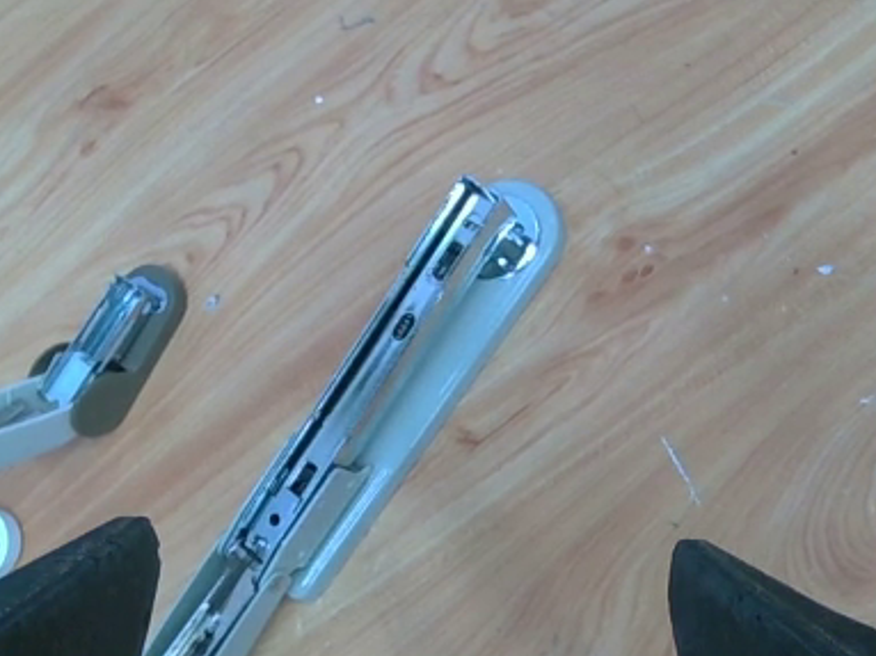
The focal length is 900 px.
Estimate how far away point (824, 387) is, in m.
0.253
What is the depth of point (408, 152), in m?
0.310
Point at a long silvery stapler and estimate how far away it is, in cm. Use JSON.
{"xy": [486, 252], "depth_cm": 27.6}
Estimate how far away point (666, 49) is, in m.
0.284
